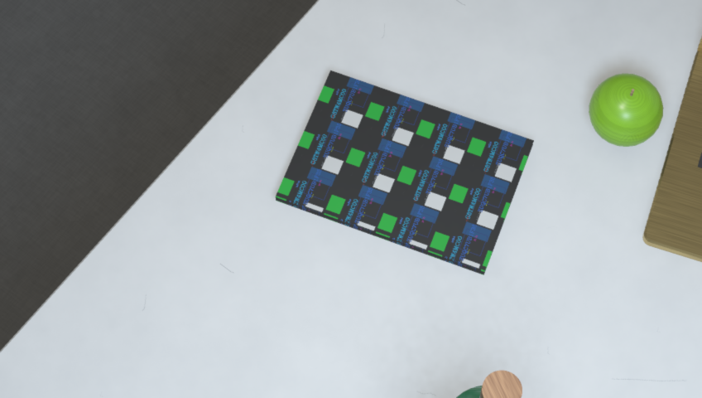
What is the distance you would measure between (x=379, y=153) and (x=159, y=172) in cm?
74.8

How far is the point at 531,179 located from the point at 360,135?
0.563 feet

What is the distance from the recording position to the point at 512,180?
5.294ft

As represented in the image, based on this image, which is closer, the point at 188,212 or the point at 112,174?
the point at 188,212

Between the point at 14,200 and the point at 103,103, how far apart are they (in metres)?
0.19

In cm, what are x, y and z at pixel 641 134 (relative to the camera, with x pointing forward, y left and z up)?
(159.6, -27.8, 6.1)

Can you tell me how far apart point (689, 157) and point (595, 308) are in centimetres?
18.1

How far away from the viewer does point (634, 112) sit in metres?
1.58

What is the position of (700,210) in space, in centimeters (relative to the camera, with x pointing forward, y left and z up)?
(160.0, -33.5, -1.1)

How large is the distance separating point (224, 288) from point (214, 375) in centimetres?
8.5

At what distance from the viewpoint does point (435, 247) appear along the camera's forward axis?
1586 mm

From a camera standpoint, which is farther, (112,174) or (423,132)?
(112,174)

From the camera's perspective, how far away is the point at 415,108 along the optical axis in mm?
1643

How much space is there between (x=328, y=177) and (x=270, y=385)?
0.694 feet

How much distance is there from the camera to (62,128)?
2337mm

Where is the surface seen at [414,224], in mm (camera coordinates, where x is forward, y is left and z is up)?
(1595, -61, -24)

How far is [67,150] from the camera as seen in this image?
232.4 centimetres

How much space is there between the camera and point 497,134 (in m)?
1.63

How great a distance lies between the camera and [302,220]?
1.61m

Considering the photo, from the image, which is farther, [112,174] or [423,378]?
[112,174]

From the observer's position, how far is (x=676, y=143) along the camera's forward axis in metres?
1.63
